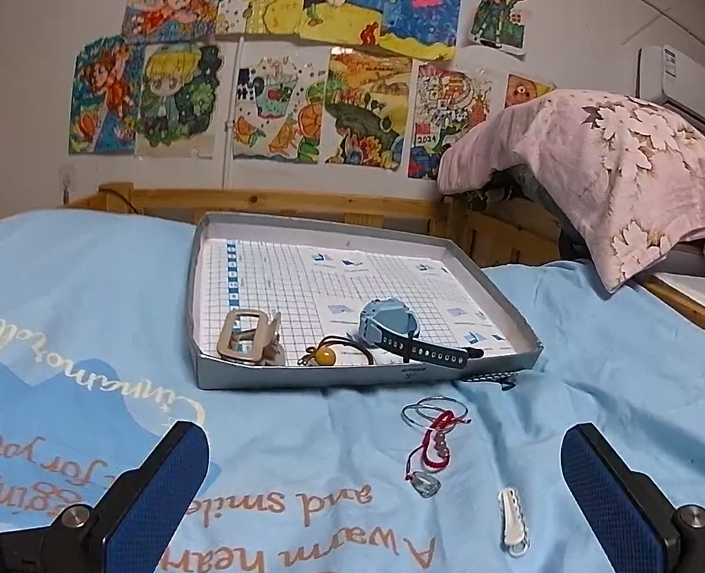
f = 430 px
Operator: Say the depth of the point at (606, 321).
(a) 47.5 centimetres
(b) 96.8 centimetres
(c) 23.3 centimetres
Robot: a
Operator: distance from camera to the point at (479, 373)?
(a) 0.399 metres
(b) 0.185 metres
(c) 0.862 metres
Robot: a
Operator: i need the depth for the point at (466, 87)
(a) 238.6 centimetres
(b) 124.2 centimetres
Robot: b
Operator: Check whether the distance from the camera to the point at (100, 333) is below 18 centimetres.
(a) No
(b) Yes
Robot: a
